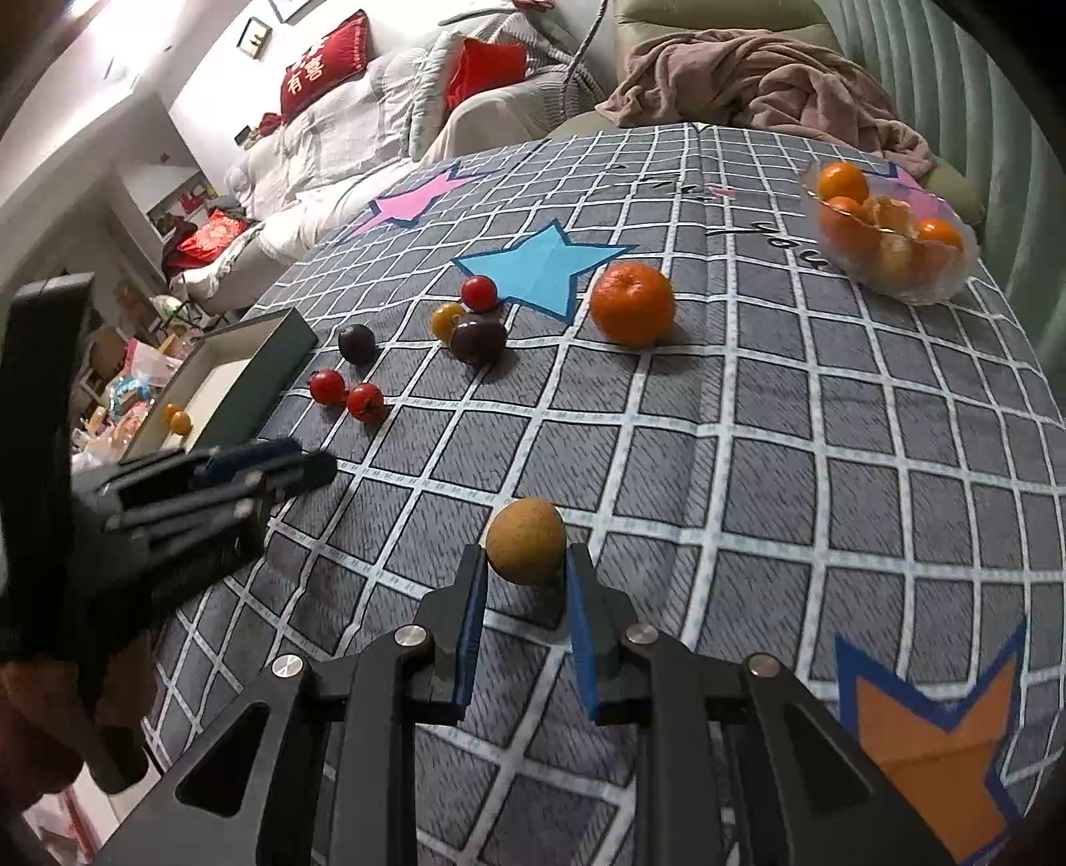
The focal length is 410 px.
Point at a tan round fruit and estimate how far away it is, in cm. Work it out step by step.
Position in the image: (527, 533)
Edges: (525, 498), (525, 584)
Size in the image = 584 − 498 = 86 px
Real size ≈ 2.5 cm
Distance = focal length × real size ÷ size in the image = 410 × 2.5 ÷ 86 = 11.9 cm
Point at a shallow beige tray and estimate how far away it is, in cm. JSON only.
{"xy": [208, 380], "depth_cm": 34.0}
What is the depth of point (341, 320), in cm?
29.4
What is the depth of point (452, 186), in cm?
43.4
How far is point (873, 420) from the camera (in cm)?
12.2
